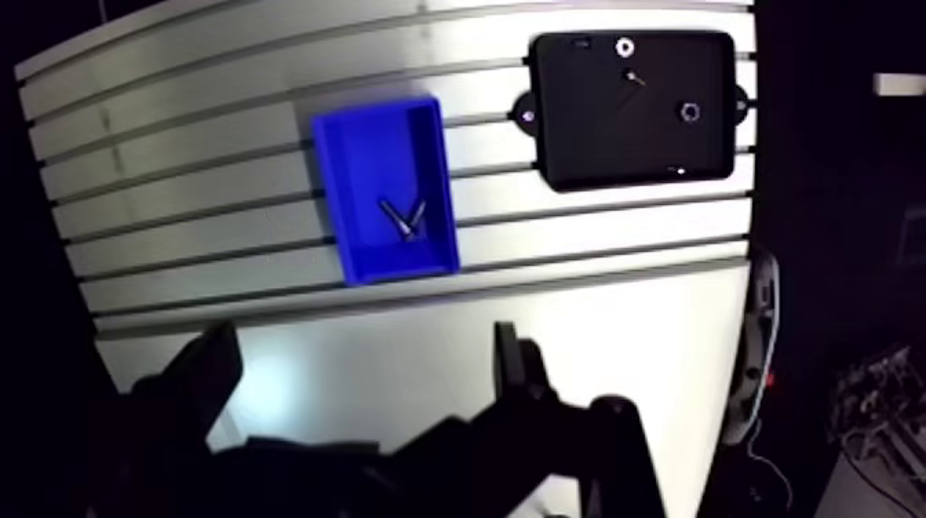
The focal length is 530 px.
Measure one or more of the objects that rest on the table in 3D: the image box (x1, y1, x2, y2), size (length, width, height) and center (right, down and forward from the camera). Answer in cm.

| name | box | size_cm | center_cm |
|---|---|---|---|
| black plastic tray | [529, 32, 737, 190] | [20.9, 14.7, 1.6] | [16.9, -14.2, 46.6] |
| blue plastic bin | [313, 98, 460, 285] | [16.3, 10.1, 7.0] | [-6.2, -5.9, 46.2] |

